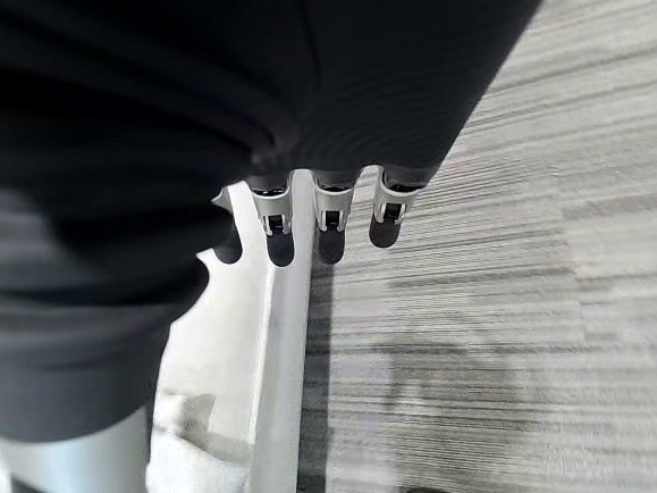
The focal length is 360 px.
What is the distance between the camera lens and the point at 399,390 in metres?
0.625

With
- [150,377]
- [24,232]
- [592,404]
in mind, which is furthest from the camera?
[592,404]

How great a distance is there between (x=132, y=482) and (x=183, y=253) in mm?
49

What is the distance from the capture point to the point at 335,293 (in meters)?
0.712

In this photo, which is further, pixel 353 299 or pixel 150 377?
pixel 353 299

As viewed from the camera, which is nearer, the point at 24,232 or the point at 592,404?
the point at 24,232

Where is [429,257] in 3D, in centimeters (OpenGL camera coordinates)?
(18.6, -2.1, -67.6)

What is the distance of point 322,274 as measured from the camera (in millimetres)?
730

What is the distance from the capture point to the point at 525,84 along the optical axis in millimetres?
720

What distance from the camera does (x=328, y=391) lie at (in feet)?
2.176

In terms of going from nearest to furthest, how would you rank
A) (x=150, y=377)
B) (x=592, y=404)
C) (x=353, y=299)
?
(x=150, y=377)
(x=592, y=404)
(x=353, y=299)

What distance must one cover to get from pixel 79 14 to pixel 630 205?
766 millimetres

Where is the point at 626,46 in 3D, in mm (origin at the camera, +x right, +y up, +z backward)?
(530, 355, -685)

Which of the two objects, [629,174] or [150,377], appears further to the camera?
[629,174]

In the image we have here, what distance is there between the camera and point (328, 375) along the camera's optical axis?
67.2 cm

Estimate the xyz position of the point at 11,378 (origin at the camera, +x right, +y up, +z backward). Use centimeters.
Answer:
(-4.7, -2.0, -4.9)

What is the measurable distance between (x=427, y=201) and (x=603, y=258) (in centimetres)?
28.9

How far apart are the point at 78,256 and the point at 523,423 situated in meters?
0.668

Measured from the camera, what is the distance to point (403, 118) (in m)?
0.077

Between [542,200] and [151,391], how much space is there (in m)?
0.716

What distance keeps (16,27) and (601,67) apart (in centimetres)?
88.3

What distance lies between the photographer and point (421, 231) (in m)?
0.694

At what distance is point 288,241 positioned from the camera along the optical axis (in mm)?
175
